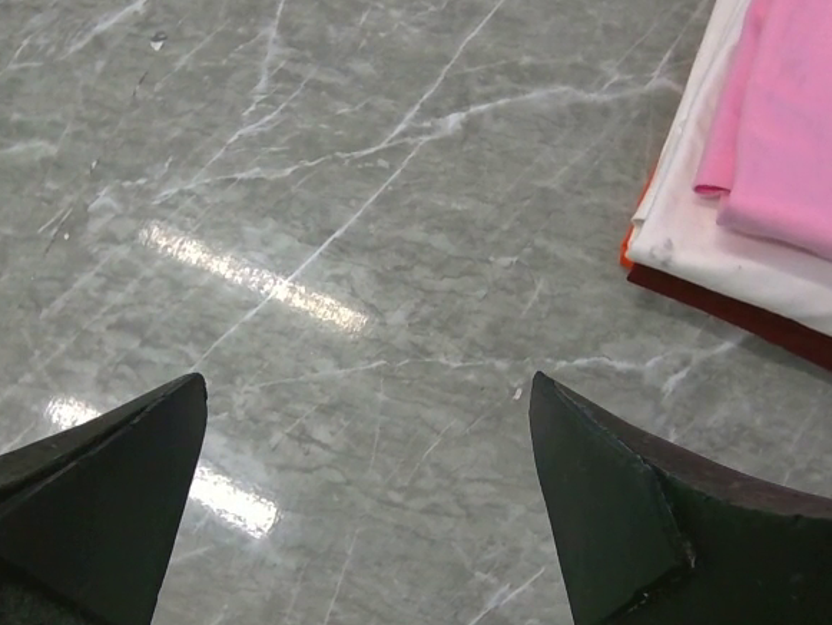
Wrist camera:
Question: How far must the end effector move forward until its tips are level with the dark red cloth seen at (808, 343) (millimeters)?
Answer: 105 millimeters

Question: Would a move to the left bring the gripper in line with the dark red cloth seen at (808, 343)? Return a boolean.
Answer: False

